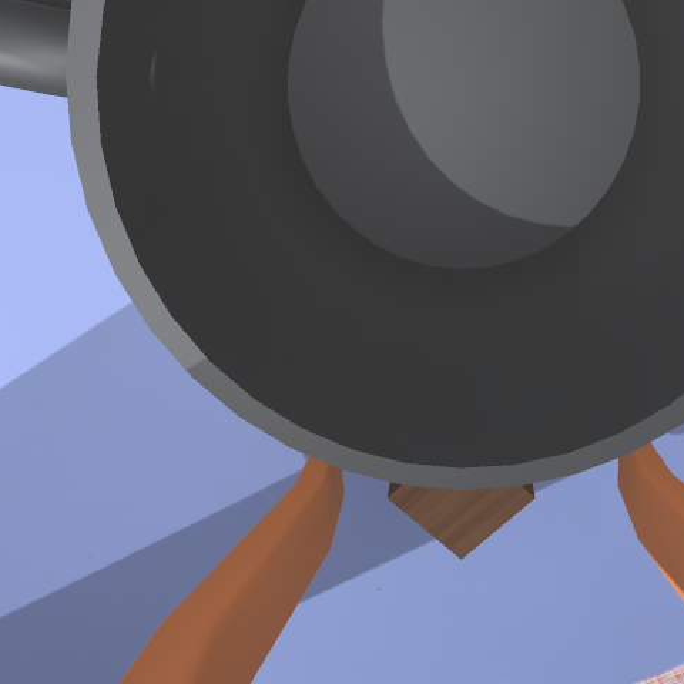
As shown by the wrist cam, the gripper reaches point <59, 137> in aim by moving up.
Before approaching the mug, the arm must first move 0.5cm to the left and 5.9cm up.
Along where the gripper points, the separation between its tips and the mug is 0.8cm.
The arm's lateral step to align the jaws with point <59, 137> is 9.3cm to the left.
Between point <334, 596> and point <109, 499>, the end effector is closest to point <334, 596>.
